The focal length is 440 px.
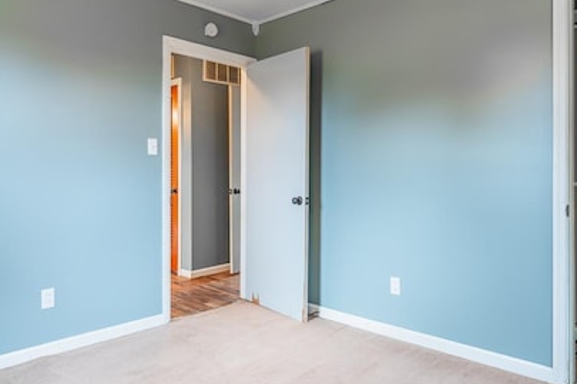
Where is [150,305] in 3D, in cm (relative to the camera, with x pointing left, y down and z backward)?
(99, 81, -320)

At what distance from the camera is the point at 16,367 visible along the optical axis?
2573 mm

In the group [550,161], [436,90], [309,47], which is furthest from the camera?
[309,47]

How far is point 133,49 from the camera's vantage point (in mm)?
3060

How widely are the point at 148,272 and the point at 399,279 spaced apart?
1772mm

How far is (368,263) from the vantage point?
123 inches

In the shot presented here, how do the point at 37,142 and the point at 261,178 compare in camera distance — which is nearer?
the point at 37,142

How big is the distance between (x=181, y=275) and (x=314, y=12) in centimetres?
302

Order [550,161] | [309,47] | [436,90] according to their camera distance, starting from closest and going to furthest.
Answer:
[550,161] → [436,90] → [309,47]

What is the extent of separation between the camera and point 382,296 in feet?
10.0

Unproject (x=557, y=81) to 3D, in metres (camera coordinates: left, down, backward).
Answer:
(-1.40, -0.57, -2.22)

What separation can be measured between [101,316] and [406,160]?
2287 millimetres

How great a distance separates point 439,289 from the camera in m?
2.75

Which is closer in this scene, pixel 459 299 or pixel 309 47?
pixel 459 299

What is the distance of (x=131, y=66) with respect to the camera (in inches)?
120

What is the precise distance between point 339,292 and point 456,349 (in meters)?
0.93

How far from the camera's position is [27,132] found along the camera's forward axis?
261cm

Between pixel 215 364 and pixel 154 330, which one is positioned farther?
pixel 154 330

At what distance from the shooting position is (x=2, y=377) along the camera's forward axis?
245cm

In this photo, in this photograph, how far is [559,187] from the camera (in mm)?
2240

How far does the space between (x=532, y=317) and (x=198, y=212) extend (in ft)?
10.9

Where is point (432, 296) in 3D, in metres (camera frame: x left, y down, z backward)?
(-0.92, 0.67, -2.79)

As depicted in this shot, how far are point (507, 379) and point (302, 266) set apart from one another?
1.50 meters
